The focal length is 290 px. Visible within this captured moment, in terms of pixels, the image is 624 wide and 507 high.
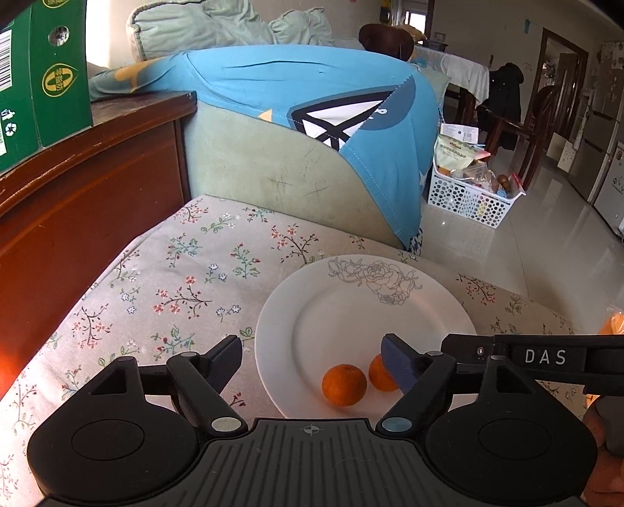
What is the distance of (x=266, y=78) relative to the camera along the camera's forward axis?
10.61 inches

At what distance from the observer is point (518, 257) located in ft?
3.16

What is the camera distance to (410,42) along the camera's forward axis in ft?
4.58

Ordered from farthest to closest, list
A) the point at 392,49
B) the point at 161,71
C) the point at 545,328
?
1. the point at 392,49
2. the point at 161,71
3. the point at 545,328

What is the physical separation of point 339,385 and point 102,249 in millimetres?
295

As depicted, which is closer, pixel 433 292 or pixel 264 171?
pixel 433 292

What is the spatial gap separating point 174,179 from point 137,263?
13.6cm

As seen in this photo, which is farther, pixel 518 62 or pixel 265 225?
pixel 518 62

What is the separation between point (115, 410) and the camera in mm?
57

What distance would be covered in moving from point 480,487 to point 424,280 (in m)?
0.27

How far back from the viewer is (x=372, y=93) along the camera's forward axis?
0.25 m

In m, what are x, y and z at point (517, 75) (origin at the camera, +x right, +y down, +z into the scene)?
(1.704, -1.619, 1.555)

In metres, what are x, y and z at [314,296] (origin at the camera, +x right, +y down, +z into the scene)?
(0.001, 0.026, 0.276)

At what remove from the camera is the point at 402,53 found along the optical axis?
1454 mm

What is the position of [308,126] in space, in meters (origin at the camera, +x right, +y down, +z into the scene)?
(-0.005, -0.154, 0.287)

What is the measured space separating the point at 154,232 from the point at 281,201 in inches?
6.76

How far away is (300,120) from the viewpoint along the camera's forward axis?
0.29 meters

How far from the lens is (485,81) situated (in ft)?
5.23

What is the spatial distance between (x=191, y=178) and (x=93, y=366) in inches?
11.78

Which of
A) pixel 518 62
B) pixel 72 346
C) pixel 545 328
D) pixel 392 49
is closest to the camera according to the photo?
pixel 72 346

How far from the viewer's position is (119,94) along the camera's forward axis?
0.34m

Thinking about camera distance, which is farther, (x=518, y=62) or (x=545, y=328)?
(x=518, y=62)

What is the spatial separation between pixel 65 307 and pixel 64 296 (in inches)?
0.52
